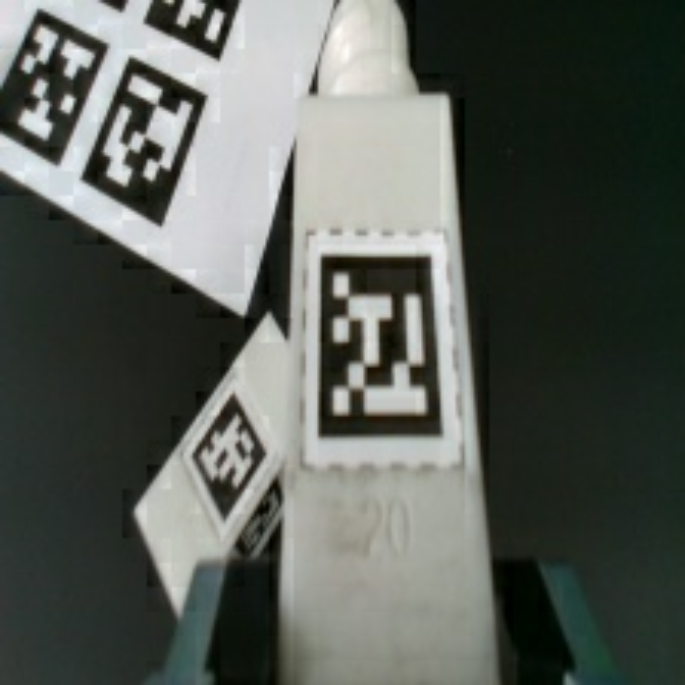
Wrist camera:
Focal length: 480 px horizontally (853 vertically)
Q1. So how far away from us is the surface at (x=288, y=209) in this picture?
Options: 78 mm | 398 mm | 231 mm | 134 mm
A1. 231 mm

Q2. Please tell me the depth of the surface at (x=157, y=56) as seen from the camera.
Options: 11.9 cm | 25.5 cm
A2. 25.5 cm

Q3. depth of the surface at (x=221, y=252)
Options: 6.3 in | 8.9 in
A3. 8.9 in

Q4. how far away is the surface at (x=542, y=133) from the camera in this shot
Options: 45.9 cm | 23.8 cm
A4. 23.8 cm

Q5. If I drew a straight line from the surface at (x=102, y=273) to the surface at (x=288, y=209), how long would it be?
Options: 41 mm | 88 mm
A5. 88 mm

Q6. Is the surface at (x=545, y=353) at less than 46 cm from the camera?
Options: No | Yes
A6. Yes

